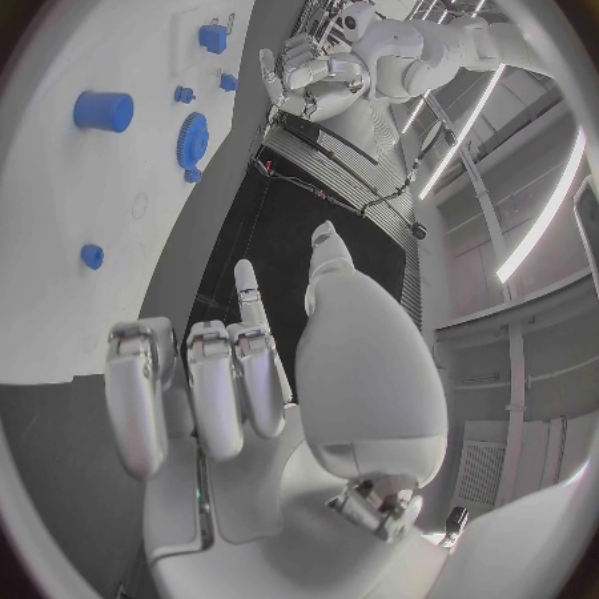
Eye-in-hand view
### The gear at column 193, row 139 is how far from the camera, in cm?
16.2 cm.

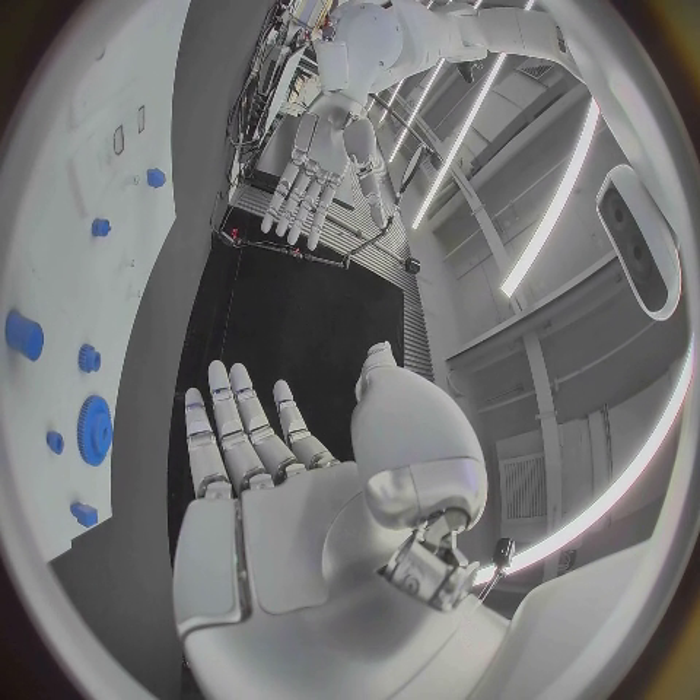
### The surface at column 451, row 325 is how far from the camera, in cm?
225.4 cm.

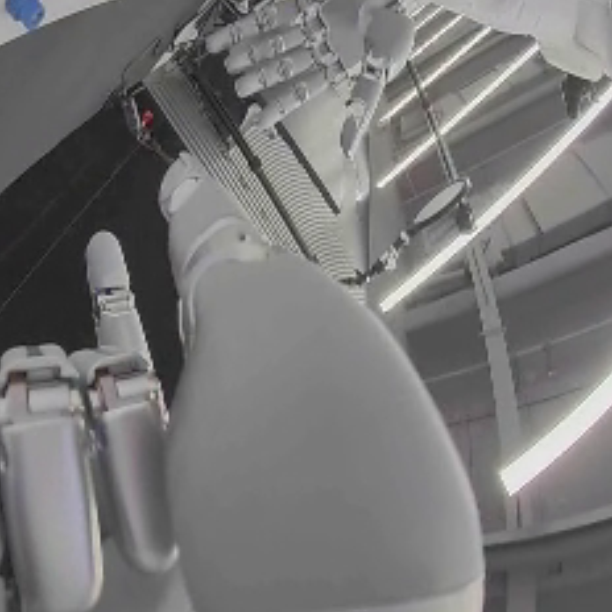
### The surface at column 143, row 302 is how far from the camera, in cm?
86.3 cm.

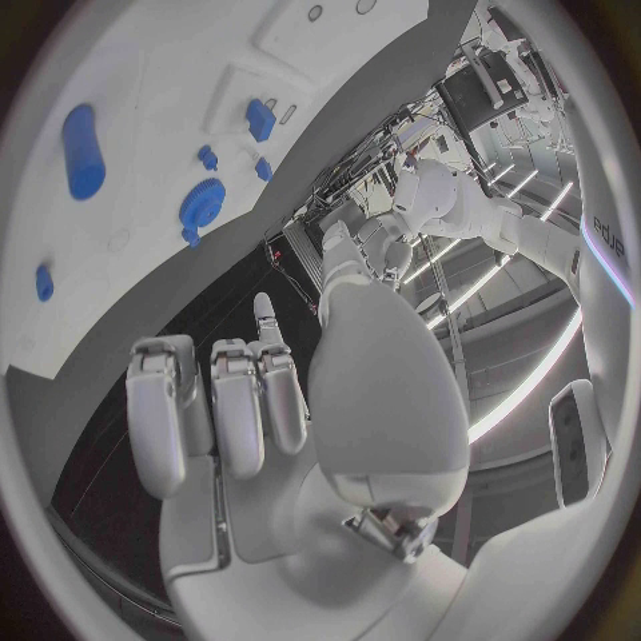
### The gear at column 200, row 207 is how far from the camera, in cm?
15.9 cm.

